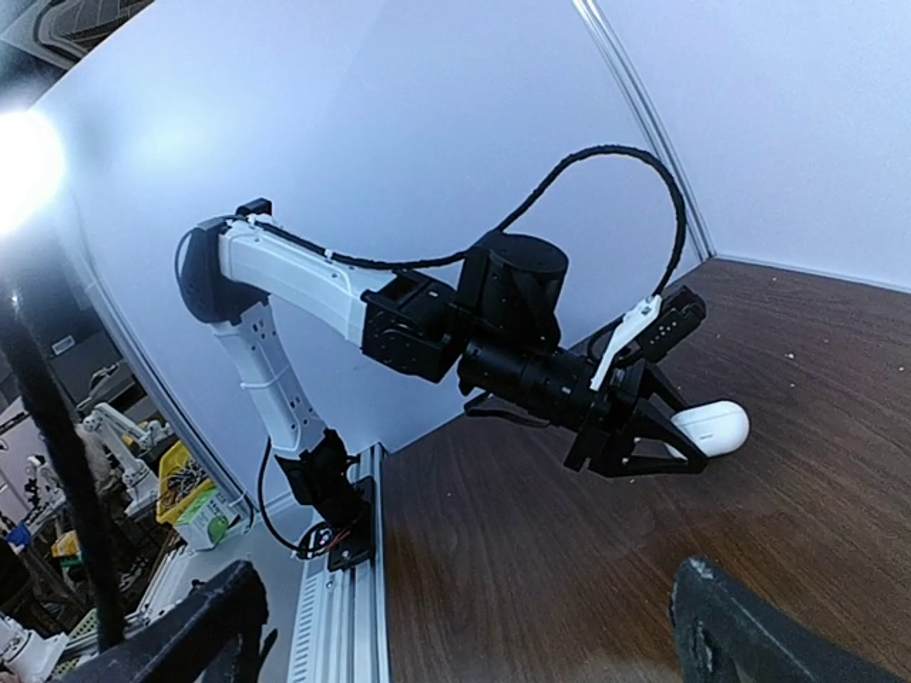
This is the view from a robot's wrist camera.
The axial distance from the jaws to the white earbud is 205 mm.
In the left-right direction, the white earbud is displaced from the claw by 185 mm right.
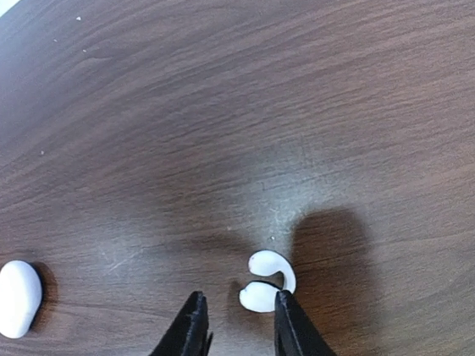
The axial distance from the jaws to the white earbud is 22 mm.
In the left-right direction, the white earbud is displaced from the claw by 8 mm right.
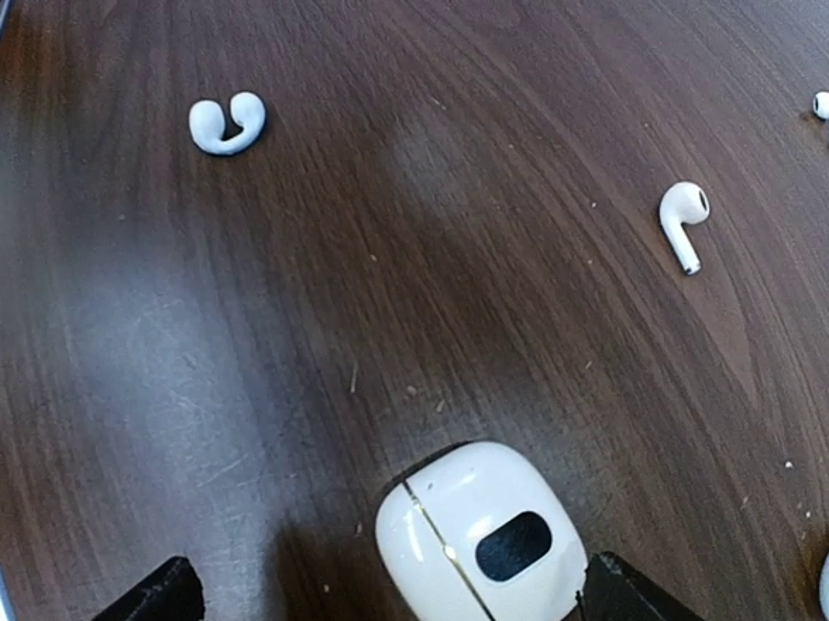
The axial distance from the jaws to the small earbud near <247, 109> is 114 mm.
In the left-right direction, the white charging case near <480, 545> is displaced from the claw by 20 mm right.
